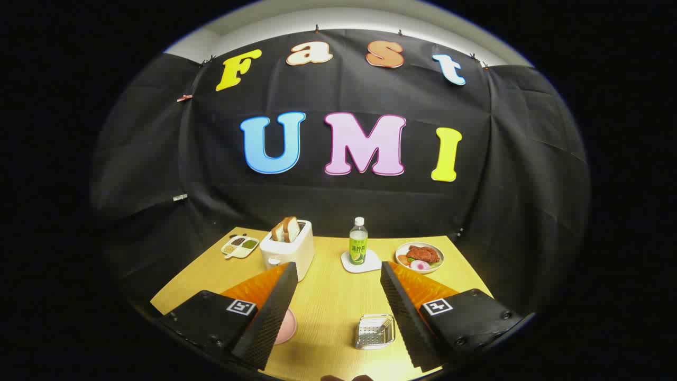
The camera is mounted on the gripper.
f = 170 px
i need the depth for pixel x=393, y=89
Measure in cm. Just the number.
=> 65.7
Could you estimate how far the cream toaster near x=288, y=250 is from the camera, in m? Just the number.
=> 0.456
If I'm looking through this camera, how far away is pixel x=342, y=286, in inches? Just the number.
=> 19.3
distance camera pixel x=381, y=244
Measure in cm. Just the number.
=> 73.7
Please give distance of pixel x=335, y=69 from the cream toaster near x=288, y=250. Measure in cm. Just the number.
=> 92.6
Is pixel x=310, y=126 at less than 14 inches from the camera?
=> No
